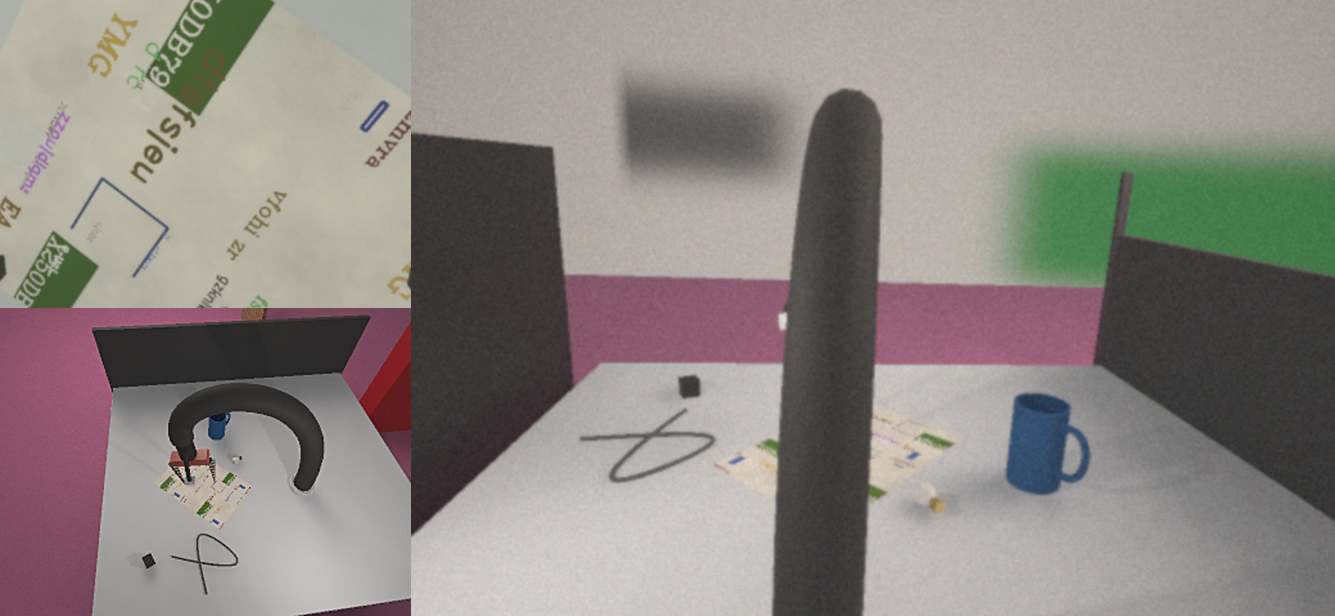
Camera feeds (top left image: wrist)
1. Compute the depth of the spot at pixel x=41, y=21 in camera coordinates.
176 millimeters
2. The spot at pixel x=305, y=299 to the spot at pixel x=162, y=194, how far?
84 millimeters
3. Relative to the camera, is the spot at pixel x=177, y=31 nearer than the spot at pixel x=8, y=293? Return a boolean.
true
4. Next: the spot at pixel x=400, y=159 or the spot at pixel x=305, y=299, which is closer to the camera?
the spot at pixel x=400, y=159
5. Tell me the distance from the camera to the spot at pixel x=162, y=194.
181 millimeters
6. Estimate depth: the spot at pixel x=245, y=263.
177 millimeters
